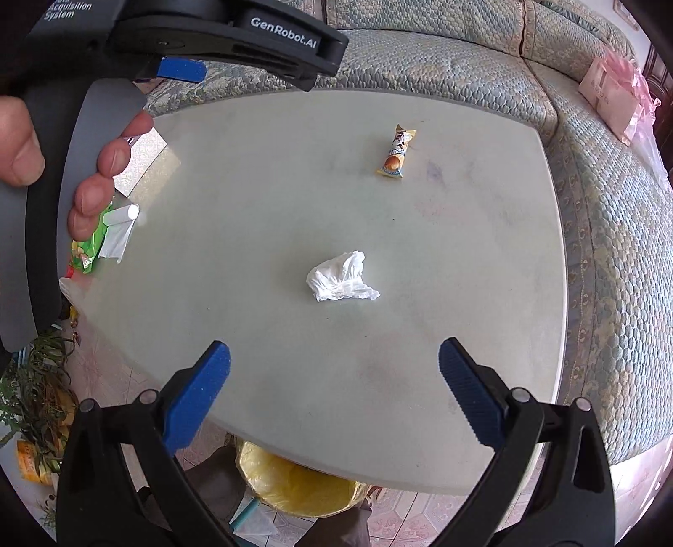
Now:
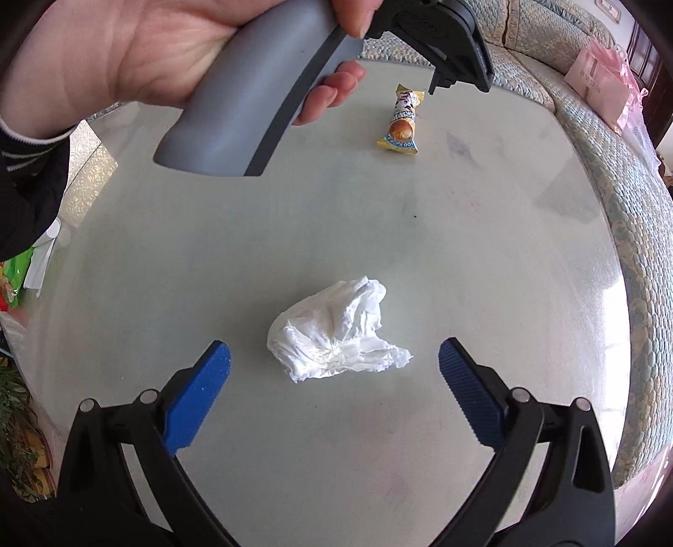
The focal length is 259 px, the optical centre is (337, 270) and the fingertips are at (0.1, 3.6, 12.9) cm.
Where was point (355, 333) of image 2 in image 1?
[348, 276]
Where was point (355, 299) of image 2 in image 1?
[348, 259]
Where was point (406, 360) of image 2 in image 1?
[376, 296]
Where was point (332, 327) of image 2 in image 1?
[338, 274]
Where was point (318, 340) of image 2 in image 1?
[331, 279]
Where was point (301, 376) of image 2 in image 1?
[321, 297]
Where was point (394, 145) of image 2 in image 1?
[387, 173]
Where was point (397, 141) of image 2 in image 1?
[389, 171]
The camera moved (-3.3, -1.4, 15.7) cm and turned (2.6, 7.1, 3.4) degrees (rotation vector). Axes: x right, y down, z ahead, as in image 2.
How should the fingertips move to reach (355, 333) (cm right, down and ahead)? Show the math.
Same point in image 1: (348, 276)
Lens distortion: small
Corrected for the turn = (348, 276) rotated by (-2.6, -7.1, -3.4) degrees = (317, 288)
Parallax in y = 288 - 333 = -45 px
Pixels from centre = 288 - 270 = 18 px
Depth = (focal length * move down - pixels from centre * move ahead) / parallax = (259 * (-1.4) - 18 * 15.7) / (-45) = (-362.6 - 282.6) / (-45) = -645.2 / (-45) = 14.3 cm
Right of the camera = (x - centre x) * depth / focal length = (355 - 337) * 14.3 / 259 = 1.0 cm
Down from the camera = (y - centre y) * depth / focal length = (333 - 270) * 14.3 / 259 = 3.5 cm
From the fingertips = (right, down, depth) - fingertips = (1.0, 3.5, 14.3) - (0.1, 3.6, 12.9) = (0.9, -0.1, 1.4) cm
Would the fingertips close on that exact spot? maybe
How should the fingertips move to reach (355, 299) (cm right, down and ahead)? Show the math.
Same point in image 1: (348, 259)
Lens distortion: small
Corrected for the turn = (348, 259) rotated by (-2.6, -7.1, -3.4) degrees = (316, 271)
Parallax in x = 316 - 355 = -39 px
Pixels from centre = 316 - 337 = -21 px
Depth = (focal length * move right - pixels from centre * move ahead) / parallax = (259 * (-3.3) - (-21) * 15.7) / (-39) = (-854.7 - (-329.7)) / (-39) = -525 / (-39) = 13.5 cm
Right of the camera = (x - centre x) * depth / focal length = (355 - 337) * 13.5 / 259 = 0.9 cm
Down from the camera = (y - centre y) * depth / focal length = (299 - 270) * 13.5 / 259 = 1.5 cm
From the fingertips = (right, down, depth) - fingertips = (0.9, 1.5, 13.5) - (0.1, 3.6, 12.9) = (0.8, -2.1, 0.6) cm
Would the fingertips close on that exact spot? no
